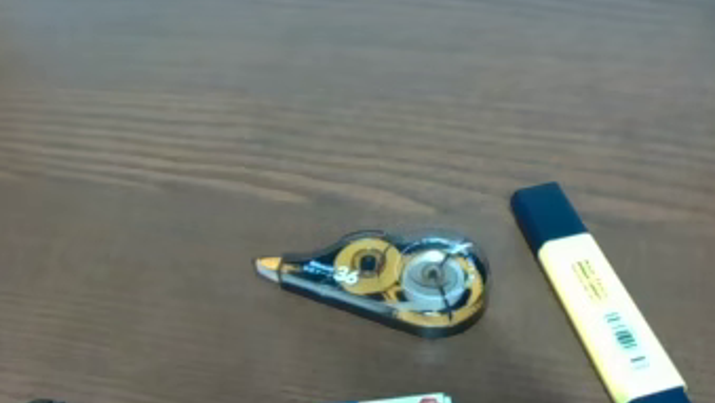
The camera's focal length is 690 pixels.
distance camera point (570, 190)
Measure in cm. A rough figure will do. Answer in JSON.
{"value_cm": 33}
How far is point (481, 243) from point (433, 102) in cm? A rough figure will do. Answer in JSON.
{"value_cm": 11}
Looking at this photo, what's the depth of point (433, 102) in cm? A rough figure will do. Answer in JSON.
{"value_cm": 39}
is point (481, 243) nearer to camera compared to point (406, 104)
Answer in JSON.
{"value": true}
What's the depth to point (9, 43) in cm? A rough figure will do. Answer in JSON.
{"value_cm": 46}
